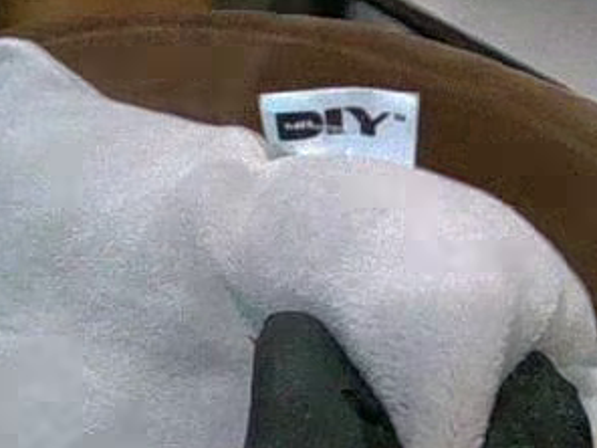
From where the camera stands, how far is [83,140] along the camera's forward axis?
13.5 centimetres

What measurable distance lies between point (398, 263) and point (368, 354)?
11mm

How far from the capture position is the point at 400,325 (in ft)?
0.240

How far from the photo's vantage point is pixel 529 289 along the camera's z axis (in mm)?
82

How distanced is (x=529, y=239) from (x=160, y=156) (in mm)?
62

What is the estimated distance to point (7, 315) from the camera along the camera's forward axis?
131 mm

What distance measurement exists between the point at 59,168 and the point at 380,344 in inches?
3.06

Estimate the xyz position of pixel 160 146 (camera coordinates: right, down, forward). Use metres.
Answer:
(-0.021, -0.012, 0.130)

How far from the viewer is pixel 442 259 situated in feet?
0.259

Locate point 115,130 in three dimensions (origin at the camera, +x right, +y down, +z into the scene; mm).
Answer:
(-29, -15, 136)

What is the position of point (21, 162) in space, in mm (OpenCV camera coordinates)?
(-45, -10, 137)

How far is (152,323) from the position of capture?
0.117 m

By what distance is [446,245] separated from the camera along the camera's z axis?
0.266 ft

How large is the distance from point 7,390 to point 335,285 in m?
0.071

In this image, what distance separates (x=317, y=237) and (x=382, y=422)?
0.029 metres

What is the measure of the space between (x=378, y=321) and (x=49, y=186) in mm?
75

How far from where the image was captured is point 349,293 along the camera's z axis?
80 millimetres

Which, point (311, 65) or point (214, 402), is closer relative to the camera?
point (214, 402)

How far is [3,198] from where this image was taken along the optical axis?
0.137 meters
